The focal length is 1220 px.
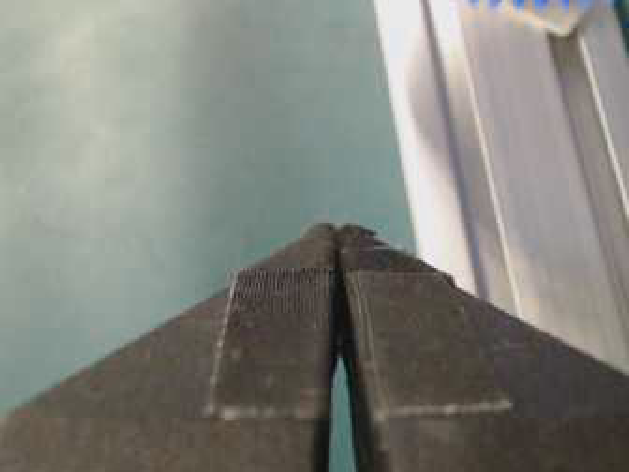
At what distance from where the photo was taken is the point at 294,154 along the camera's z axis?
32.4 cm

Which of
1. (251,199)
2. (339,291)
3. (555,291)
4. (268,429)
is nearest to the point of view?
(268,429)

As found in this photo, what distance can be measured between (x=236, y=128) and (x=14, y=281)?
7.2 centimetres

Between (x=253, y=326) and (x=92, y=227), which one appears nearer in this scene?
(x=253, y=326)

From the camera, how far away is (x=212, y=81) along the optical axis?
0.339m

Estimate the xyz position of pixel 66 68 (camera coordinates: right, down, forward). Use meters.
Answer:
(-0.071, -0.048, 0.347)

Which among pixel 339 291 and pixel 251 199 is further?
pixel 251 199

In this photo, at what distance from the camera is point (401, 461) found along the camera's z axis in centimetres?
9.3

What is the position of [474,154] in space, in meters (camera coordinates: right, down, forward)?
(0.040, -0.020, 0.304)

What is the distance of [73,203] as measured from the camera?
32.5 cm

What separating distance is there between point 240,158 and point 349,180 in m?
0.031

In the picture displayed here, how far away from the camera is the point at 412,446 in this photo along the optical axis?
94 mm

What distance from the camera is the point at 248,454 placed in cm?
8.9

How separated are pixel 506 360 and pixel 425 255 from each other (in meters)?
0.187

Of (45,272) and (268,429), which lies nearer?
(268,429)

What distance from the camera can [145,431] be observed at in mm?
92

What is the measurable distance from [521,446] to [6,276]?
24.6 centimetres

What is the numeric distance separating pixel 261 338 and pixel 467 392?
22 mm

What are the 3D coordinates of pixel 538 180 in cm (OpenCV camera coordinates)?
(5.5, -1.3, 29.7)

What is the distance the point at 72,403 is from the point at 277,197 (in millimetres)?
223

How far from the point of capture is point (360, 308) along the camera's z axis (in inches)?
4.97

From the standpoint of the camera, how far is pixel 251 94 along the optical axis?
1.101 feet

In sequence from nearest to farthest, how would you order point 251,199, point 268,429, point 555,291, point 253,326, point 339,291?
point 268,429 → point 253,326 → point 339,291 → point 555,291 → point 251,199
